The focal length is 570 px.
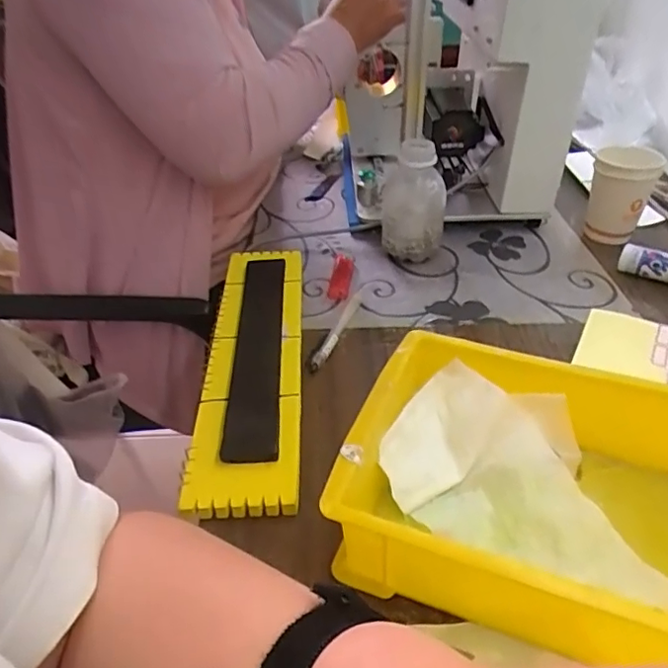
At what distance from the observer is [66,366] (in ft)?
2.77

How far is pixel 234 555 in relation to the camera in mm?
260

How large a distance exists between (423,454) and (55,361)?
0.63m

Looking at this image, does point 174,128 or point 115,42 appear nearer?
point 115,42

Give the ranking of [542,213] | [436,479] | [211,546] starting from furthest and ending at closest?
[542,213] > [436,479] > [211,546]

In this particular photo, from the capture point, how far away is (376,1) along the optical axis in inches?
27.21

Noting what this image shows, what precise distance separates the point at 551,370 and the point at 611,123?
2.197 feet

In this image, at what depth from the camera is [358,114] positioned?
88.0 cm

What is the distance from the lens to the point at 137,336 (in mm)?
724

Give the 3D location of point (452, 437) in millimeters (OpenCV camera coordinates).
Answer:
(83, 73, 402)

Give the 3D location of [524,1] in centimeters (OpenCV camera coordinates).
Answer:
(19.1, -33.3, 57.0)

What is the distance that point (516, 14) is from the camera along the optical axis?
0.57 metres

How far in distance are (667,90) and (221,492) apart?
0.89m

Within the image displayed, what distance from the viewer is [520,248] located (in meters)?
0.69

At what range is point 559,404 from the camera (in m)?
0.40

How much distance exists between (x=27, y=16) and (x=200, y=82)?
17.7 centimetres

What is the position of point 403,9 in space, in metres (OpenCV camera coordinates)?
(0.086, -0.403, 0.706)

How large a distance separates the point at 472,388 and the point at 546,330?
7.41 inches

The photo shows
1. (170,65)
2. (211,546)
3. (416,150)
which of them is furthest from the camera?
(416,150)

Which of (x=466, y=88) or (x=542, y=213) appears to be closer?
(x=542, y=213)

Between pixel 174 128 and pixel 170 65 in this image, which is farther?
pixel 174 128

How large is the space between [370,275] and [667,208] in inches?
16.08

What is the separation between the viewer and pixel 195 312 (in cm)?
69.9
